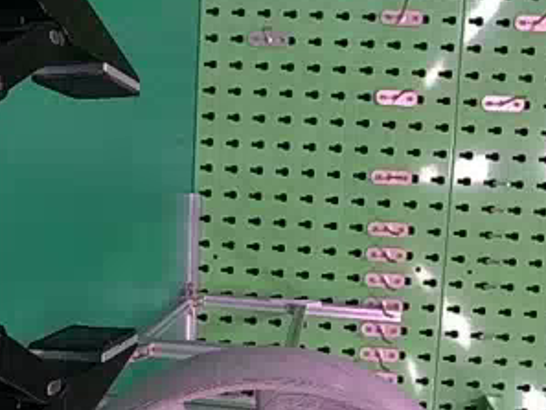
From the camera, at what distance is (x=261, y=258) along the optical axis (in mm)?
818

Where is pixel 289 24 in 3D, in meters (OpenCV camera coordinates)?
(0.035, -0.354, 0.783)

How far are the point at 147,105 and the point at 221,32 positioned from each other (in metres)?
0.275

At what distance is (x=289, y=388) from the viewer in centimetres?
21.5

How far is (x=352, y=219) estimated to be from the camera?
0.785 meters

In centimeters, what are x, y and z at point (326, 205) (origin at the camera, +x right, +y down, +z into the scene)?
(10.9, 0.0, 79.0)

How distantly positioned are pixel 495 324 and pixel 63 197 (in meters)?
0.783

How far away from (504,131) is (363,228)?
0.336m

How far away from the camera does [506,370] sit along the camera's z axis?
0.757m

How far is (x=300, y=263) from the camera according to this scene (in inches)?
31.77

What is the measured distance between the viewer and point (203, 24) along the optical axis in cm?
80.6

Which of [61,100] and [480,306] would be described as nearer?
[61,100]

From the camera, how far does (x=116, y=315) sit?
22.40 inches

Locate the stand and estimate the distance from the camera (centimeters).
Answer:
(350,311), 77.8 centimeters

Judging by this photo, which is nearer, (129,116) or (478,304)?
(129,116)

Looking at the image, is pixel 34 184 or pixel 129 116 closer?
pixel 34 184

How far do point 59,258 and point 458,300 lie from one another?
69.5cm

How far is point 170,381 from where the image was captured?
0.223m
